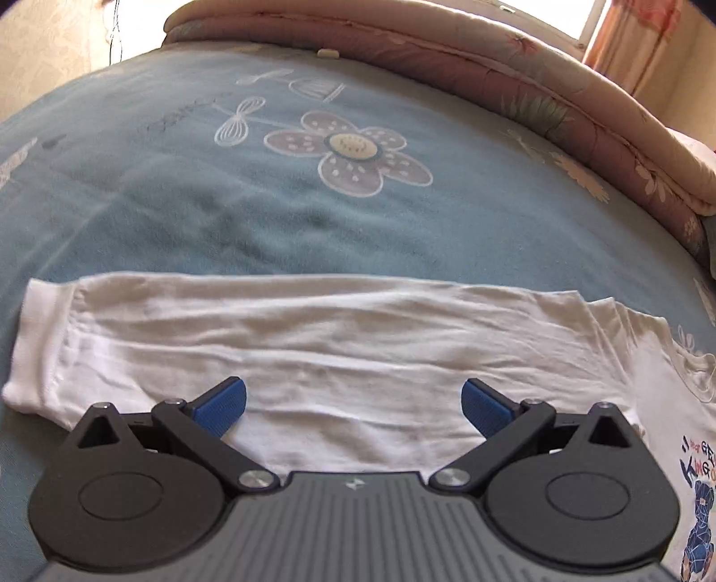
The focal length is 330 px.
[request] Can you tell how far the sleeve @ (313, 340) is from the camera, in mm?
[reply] around 180 mm
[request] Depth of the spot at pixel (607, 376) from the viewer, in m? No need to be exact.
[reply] around 0.21 m
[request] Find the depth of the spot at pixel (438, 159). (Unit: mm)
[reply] around 357 mm
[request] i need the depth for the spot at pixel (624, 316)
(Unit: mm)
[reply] around 263 mm
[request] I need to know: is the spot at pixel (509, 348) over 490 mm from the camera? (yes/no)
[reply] no
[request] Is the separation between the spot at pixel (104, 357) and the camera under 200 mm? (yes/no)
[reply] yes
